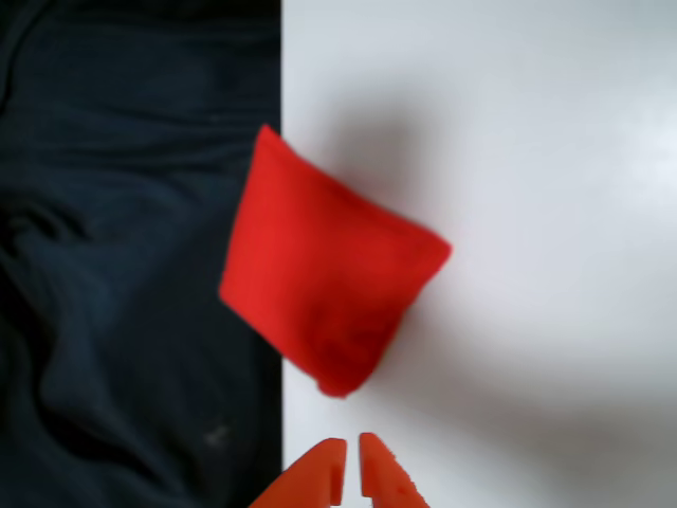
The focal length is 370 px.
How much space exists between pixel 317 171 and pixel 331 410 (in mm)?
148

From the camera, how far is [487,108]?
5.80 inches

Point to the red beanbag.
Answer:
(329, 277)

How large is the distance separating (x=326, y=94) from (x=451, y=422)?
7.08 inches

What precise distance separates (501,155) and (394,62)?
0.196 feet

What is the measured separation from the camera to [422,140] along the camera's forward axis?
0.529ft

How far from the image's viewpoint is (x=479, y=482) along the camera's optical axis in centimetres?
20.2

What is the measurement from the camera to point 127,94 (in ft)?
0.813

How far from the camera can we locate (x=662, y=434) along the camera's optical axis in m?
0.155

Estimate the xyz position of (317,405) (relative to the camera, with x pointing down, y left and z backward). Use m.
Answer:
(0.095, 0.012, -0.238)

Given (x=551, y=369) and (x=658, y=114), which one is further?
(x=551, y=369)

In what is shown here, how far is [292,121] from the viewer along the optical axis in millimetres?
183

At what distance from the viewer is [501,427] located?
0.613ft

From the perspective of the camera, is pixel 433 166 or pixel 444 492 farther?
pixel 444 492

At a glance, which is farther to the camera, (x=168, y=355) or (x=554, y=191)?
(x=168, y=355)

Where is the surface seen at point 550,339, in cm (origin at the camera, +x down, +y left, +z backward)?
(3.5, -9.5, -16.4)

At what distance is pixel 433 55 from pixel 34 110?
11.73 inches

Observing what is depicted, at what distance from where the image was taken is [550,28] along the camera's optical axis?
0.430 feet
